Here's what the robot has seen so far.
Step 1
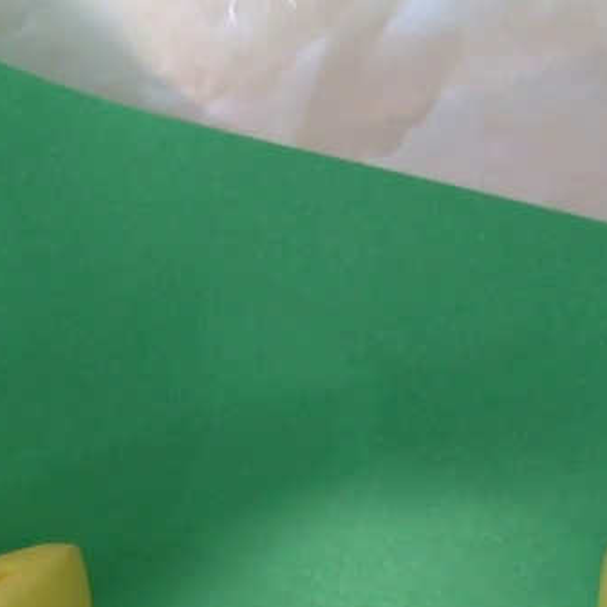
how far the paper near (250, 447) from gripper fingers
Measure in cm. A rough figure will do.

2 centimeters

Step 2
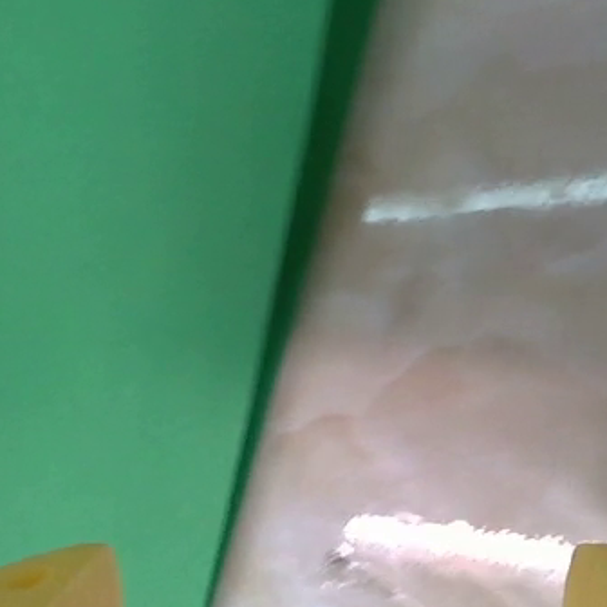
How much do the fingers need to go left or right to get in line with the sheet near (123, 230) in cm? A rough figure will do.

4 centimeters to the left

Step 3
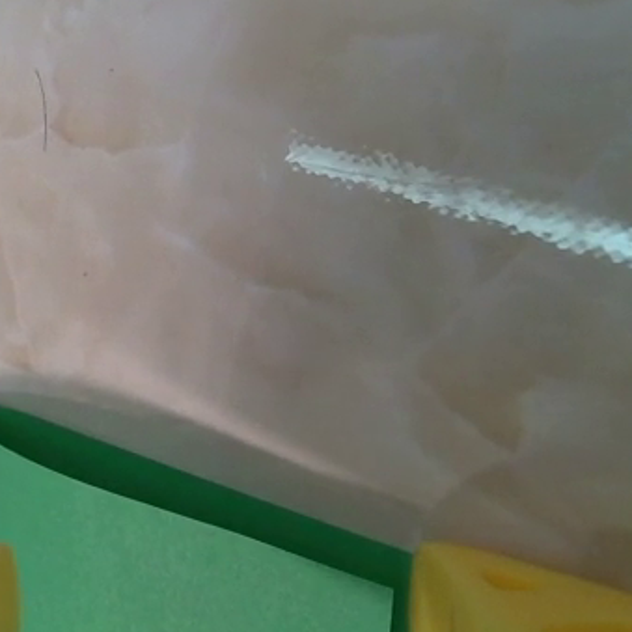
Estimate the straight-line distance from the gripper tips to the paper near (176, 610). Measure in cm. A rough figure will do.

3 centimeters

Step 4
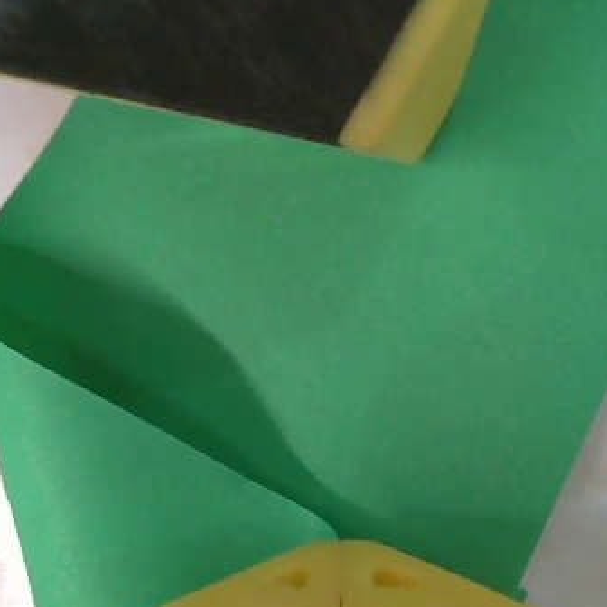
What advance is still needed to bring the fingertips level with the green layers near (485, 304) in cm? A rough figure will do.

3 centimeters

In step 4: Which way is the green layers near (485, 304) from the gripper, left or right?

right

